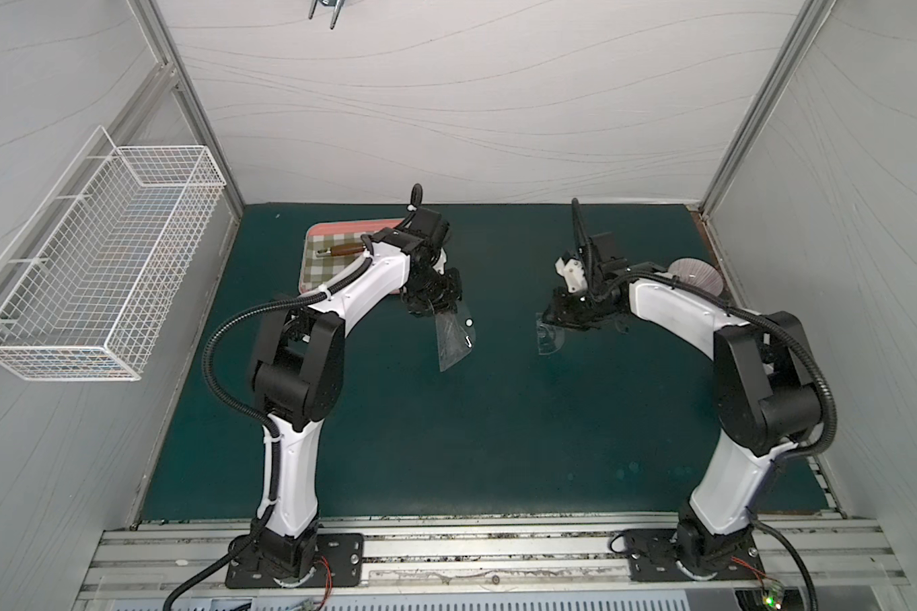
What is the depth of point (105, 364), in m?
0.56
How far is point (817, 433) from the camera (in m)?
0.93
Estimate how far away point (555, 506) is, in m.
0.80
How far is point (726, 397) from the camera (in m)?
0.53
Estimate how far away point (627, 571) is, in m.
0.75
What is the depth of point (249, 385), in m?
0.56
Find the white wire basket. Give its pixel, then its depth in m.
(84, 286), 0.693 m
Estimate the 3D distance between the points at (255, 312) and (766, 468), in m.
0.59
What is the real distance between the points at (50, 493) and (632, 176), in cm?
123.7
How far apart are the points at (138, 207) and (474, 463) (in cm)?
69.7
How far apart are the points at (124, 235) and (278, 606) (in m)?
0.60
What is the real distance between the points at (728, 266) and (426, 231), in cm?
81.2
